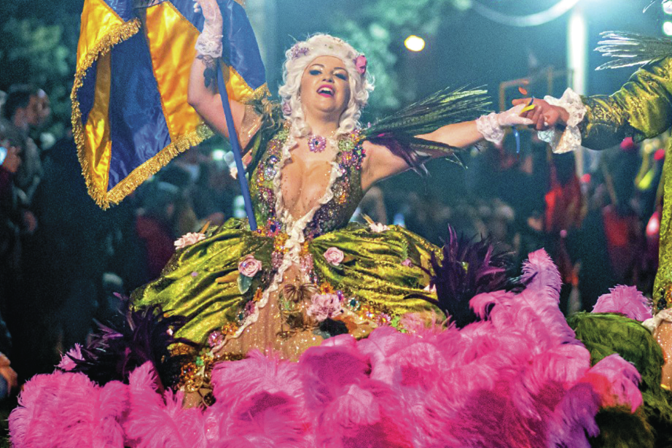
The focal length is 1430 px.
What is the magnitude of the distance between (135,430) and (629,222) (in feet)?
27.1

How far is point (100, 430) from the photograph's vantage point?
472 centimetres

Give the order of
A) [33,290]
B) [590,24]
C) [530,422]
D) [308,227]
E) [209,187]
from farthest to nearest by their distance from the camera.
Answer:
[590,24] → [209,187] → [33,290] → [308,227] → [530,422]

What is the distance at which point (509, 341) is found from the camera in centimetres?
466

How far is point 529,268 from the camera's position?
5.14 m

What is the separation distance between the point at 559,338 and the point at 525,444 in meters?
0.38

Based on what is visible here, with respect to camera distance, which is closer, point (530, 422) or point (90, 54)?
point (530, 422)

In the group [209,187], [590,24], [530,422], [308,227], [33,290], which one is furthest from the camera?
[590,24]

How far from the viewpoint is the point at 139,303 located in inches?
209

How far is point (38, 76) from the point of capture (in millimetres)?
21326

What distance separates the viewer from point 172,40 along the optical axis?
607 centimetres

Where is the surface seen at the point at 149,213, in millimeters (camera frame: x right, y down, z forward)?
(-1368, -80, 10612)

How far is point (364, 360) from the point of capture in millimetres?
4741

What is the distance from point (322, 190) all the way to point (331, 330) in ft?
2.11

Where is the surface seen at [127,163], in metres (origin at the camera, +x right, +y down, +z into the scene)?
(-0.88, -0.26, 6.07)

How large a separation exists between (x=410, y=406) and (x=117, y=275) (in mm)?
5603

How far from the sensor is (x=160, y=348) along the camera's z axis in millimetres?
4977

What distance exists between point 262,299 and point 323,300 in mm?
240

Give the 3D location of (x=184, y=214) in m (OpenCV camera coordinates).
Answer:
(-1.16, -0.08, 10.98)

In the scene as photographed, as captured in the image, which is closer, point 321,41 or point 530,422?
point 530,422

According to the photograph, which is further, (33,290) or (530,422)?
(33,290)

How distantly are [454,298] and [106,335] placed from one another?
4.01ft

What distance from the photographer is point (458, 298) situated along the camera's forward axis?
5027 mm
